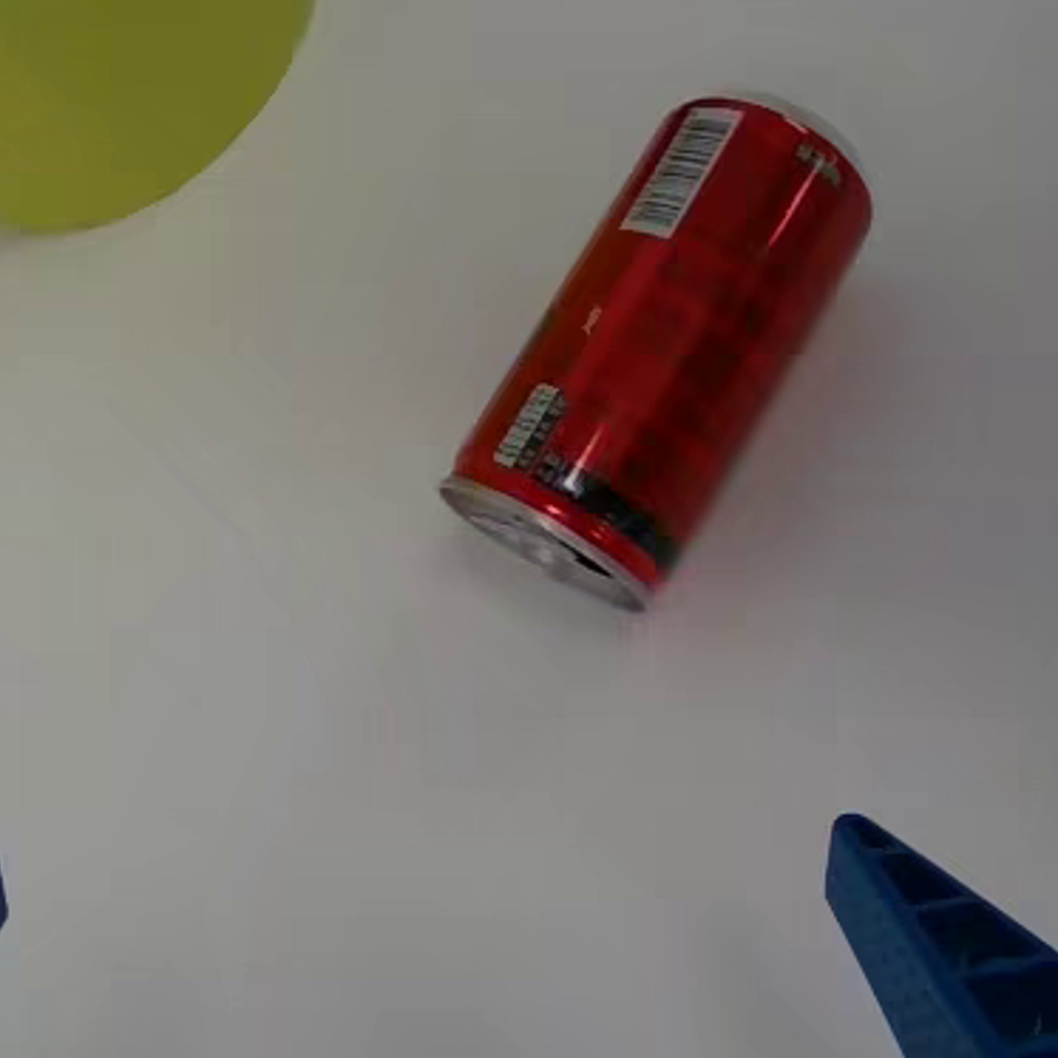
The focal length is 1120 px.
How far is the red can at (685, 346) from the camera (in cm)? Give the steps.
Physical size ≈ 4.8 cm
Endpoints: (570, 276), (766, 396)
Size in pixels = √((766 - 570)² + (396 - 276)²) = 230 px
Distance from the camera = focal length × physical size / size in pixels = 1120 × 4.8 / 230 = 23.4 cm
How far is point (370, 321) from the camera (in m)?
0.316
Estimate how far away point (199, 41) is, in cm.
33.7
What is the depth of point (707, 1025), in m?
0.214
